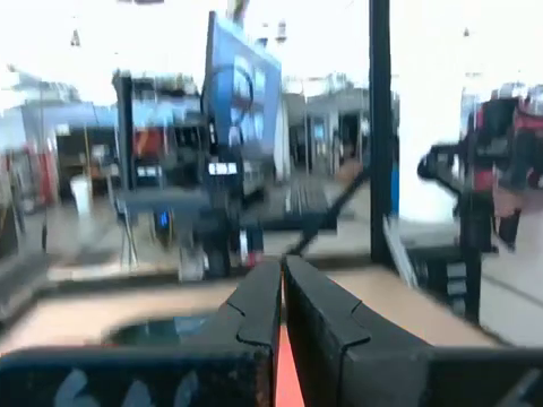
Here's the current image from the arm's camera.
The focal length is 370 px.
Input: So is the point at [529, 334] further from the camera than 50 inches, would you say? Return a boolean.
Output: true
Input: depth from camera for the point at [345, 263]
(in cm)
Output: 81.6 centimeters
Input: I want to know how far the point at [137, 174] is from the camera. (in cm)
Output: 119.0 centimeters
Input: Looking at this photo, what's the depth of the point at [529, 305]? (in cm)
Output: 234.6 centimeters
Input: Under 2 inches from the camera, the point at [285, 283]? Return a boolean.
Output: false
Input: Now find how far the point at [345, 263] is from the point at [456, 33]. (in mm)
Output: 3579 millimeters
